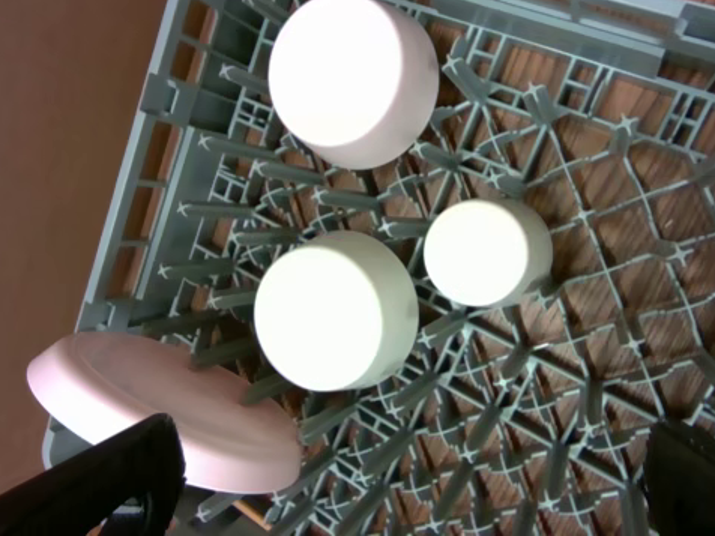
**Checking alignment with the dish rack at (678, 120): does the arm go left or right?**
right

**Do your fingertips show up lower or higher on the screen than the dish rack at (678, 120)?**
lower

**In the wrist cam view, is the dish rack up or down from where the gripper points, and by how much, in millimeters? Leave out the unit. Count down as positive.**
-24

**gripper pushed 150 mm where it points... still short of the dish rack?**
yes

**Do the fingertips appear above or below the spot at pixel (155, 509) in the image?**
above

